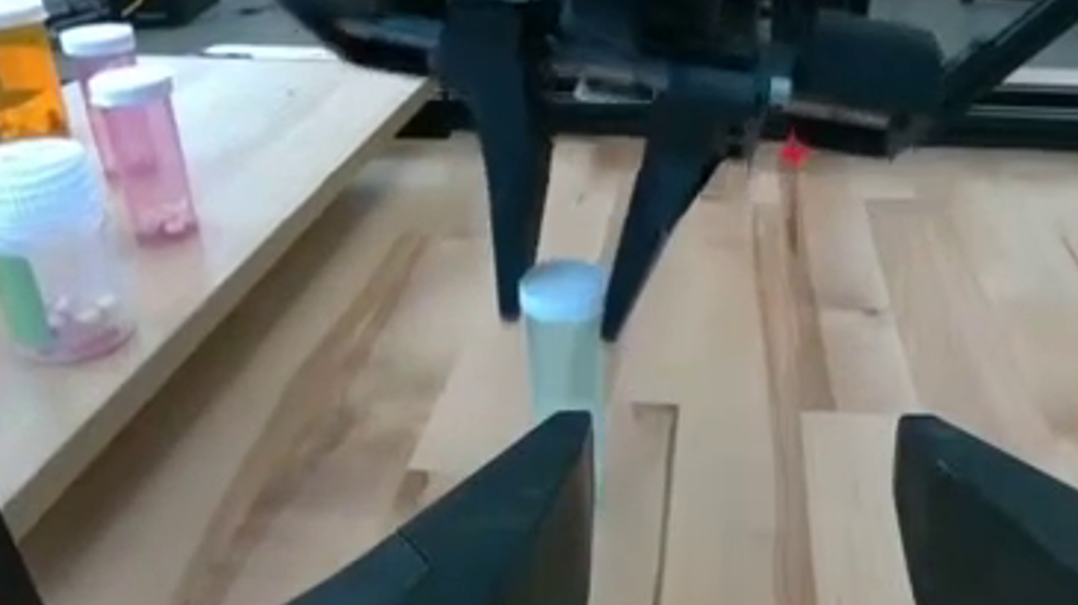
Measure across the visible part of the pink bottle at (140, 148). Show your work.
Real size ≈ 6.4 cm
Edges: (127, 69), (156, 241)
Size in pixels = √((156 - 127)² + (241 - 69)²) = 174 px
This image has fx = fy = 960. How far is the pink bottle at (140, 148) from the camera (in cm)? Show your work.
Depth = focal length × real size / size in pixels = 960 × 6.4 / 174 = 35.3 cm
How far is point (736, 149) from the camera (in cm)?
28.1
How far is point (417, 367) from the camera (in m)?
0.372
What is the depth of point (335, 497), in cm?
30.6
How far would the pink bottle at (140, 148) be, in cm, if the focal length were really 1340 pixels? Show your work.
Depth = focal length × real size / size in pixels = 1340 × 6.4 / 174 = 49.3 cm
